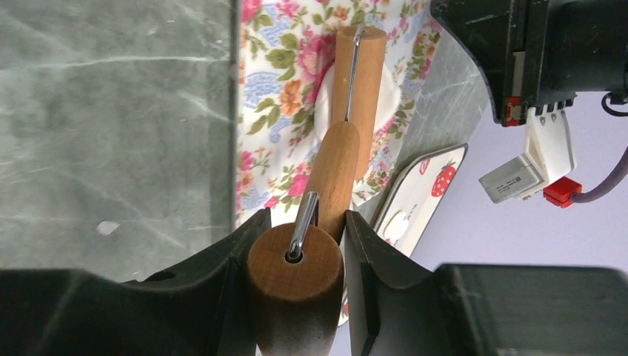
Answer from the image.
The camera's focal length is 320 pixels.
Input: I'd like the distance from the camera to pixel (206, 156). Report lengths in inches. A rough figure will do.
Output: 8 inches
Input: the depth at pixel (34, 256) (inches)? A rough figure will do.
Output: 6 inches
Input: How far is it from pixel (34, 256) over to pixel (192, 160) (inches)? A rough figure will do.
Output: 3 inches
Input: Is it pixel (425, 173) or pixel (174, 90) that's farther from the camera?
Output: Pixel (425, 173)
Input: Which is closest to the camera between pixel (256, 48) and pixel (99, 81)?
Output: Pixel (99, 81)
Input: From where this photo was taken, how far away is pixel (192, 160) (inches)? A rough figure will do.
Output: 7 inches
